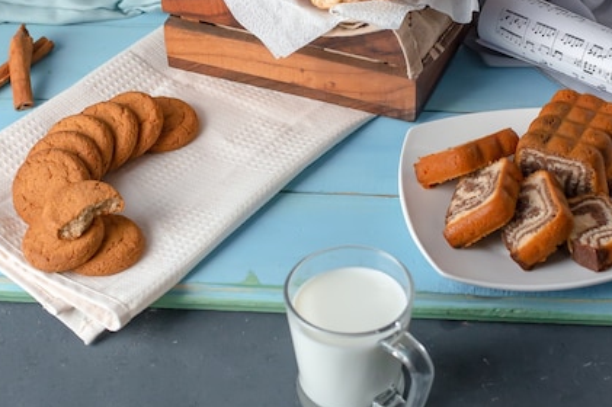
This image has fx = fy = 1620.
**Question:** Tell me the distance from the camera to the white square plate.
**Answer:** ~116 cm

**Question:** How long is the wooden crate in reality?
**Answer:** ~23 cm

